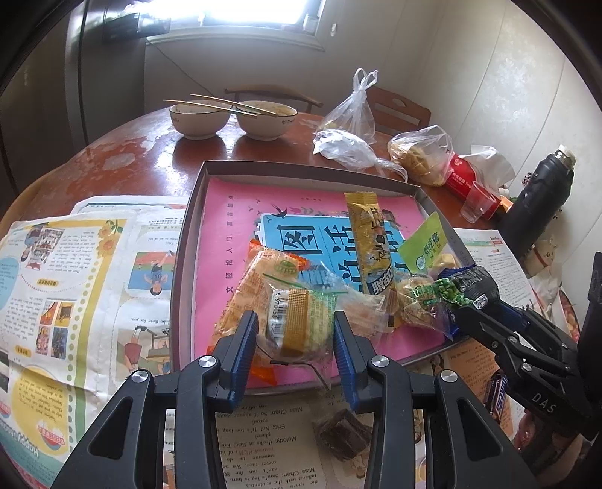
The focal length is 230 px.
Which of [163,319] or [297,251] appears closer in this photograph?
[163,319]

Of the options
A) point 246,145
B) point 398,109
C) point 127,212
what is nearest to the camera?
point 127,212

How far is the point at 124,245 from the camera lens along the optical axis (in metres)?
0.180

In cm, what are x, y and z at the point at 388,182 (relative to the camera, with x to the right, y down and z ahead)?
(12.9, -10.5, 29.4)

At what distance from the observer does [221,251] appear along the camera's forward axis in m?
0.189

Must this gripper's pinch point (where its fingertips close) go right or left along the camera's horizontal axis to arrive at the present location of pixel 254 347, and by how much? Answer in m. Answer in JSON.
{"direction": "left", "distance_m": 0.020}

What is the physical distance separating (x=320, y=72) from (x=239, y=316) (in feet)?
4.259

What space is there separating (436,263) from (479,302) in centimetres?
8.8

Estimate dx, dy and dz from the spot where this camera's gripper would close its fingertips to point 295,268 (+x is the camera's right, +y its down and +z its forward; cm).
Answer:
(0.0, -2.7, 3.2)

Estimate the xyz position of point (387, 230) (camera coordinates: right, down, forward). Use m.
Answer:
(0.109, -0.033, 0.262)

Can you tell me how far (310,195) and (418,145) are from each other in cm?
31.1

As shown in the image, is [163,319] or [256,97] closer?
[163,319]

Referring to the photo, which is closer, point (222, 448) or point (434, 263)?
point (222, 448)

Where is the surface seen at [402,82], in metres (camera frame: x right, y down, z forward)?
(0.640, -1.055, 0.991)

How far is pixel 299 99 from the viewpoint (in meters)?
0.986

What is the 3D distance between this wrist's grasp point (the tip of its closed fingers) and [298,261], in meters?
0.050

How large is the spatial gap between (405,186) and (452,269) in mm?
171

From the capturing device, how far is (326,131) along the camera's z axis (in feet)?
1.200

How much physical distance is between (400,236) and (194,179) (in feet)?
0.878

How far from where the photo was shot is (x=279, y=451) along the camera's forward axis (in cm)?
10.9

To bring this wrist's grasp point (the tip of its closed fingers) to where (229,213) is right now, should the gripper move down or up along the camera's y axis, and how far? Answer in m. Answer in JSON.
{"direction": "up", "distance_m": 0.078}

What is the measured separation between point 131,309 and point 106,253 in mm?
73

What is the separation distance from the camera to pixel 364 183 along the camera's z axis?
288 mm

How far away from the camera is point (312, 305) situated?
115 mm

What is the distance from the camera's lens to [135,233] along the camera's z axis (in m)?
0.191

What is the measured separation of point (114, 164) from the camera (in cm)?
26.2

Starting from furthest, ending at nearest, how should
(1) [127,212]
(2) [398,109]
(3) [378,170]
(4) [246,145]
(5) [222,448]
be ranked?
(2) [398,109] → (4) [246,145] → (3) [378,170] → (1) [127,212] → (5) [222,448]
